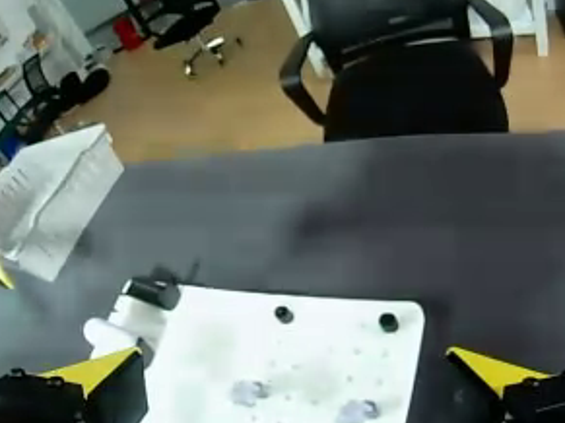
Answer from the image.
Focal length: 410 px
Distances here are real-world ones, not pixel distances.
Tell me how far it is between point (410, 57) and point (63, 84). Round it.

~3.7 m

Is distance camera to point (482, 39) smaller than 1.1 m?

nope

Of point (410, 57) and point (228, 33), which one is farther from the camera?

point (228, 33)

Which has more distance from the camera: point (346, 130) or point (263, 88)?

point (263, 88)

How far is point (228, 33) located from point (346, 130)? Round it.

~2.7 m

Next: point (422, 179) or point (63, 84), which is closer to the camera?

point (422, 179)

